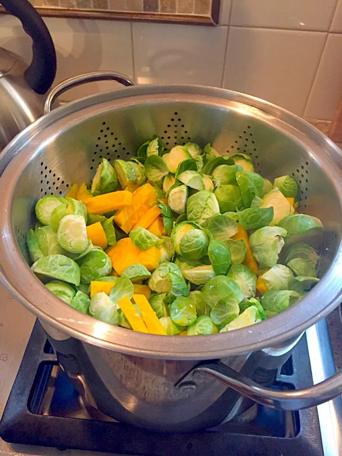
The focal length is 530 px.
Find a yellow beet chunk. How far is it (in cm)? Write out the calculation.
Location: (109, 202)
Opposite edges: (87, 208), (132, 195)
Apparent size = sqrt((132 - 87)^2 + (208 - 195)^2) = 47 px
Real size: about 4.5 cm
Distance from the camera = focal length * real size / apparent size = 530 * 4.5 / 47 = 50.7 cm
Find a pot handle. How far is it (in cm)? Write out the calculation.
Location: (84, 80)
Opposite edges: (47, 95), (127, 76)
Apparent size = sqrt((127 - 47)^2 + (95 - 76)^2) = 82 px
Real size: about 7.9 cm
Distance from the camera = focal length * real size / apparent size = 530 * 7.9 / 82 = 51.1 cm
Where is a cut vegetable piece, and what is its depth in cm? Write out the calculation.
Location: (132, 315)
Opposite edges: (121, 299), (144, 332)
Apparent size = sqrt((144 - 121)^2 + (332 - 299)^2) = 40 px
Real size: about 3.1 cm
Distance from the camera = focal length * real size / apparent size = 530 * 3.1 / 40 = 41.1 cm
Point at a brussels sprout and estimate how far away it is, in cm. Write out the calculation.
Location: (58, 268)
Opposite edges: (33, 262), (79, 274)
Apparent size = sqrt((79 - 33)^2 + (274 - 262)^2) = 48 px
Real size: about 3.9 cm
Distance from the camera = focal length * real size / apparent size = 530 * 3.9 / 48 = 43.1 cm
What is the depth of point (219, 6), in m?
0.546
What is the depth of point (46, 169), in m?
0.498
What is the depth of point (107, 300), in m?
0.426
